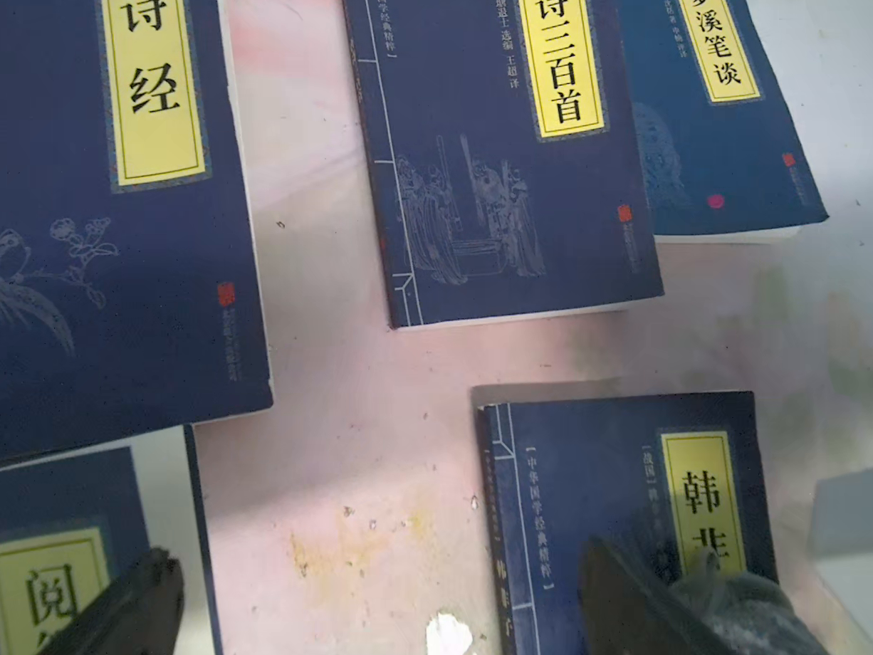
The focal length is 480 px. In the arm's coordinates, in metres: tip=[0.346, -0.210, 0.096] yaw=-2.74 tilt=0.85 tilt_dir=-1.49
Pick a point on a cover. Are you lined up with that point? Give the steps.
Cover: at (482, 21)
Where the gripper would land if lowered vertically: (301, 509)
Gap right in the image: about 0.073 m
Gap up in the image: about 0.202 m
Image right, in the arm's axes = (cos(yaw), sin(yaw)) = (cos(-2.74), sin(-2.74)) = (-0.920, -0.391)
Image up, in the arm's axes = (-sin(yaw), cos(yaw)) = (0.391, -0.920)
Move = gap right * image right + gap up * image up = 0.073 * (-0.920, -0.391) + 0.202 * (0.391, -0.920) = (0.012, -0.214) m
Goal = tip + move = (0.346, -0.210) + (0.012, -0.214) = (0.358, -0.424) m
Distance to move = sqrt(0.012^2 + (-0.214)^2) = 0.214 m
Lined up (within 0.02 m)? 0.214 >= 0.02, so no
